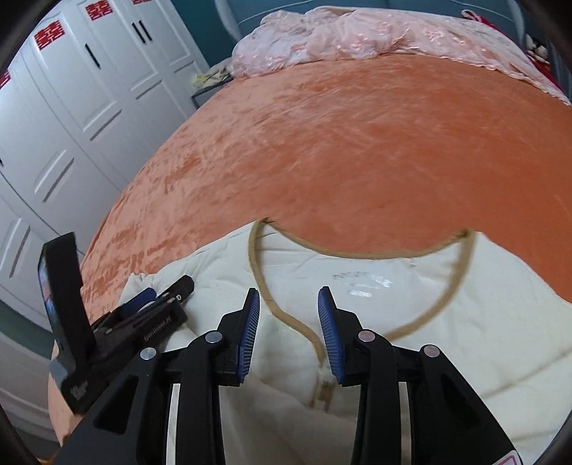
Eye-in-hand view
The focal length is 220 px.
**Question:** Depth reading at the spot at x=160, y=341?
Options: 146 millimeters | 73 millimeters
**Answer:** 146 millimeters

**Question:** i need the depth for the spot at x=262, y=160
Options: 314 millimeters | 194 millimeters | 508 millimeters | 821 millimeters
**Answer:** 314 millimeters

**Question:** in the picture how much farther away the spot at x=143, y=282 is than the spot at x=402, y=284
Options: 90 millimeters | 47 millimeters
**Answer:** 90 millimeters

**Question:** I need the actual distance from the spot at x=160, y=341 to the spot at x=143, y=282, not the on-screen one.
Options: 209 millimeters | 112 millimeters
**Answer:** 112 millimeters

**Question:** How much farther off is the spot at x=160, y=180 than the spot at x=254, y=298?
Options: 143 millimeters | 662 millimeters | 1426 millimeters | 308 millimeters
**Answer:** 308 millimeters

**Question:** From the camera, how far is the spot at x=327, y=94?
Options: 402 millimeters | 184 millimeters
**Answer:** 402 millimeters

**Question:** Using depth, how far is the spot at x=254, y=298 from the spot at x=402, y=284?
Options: 100 millimeters | 49 millimeters
**Answer:** 100 millimeters

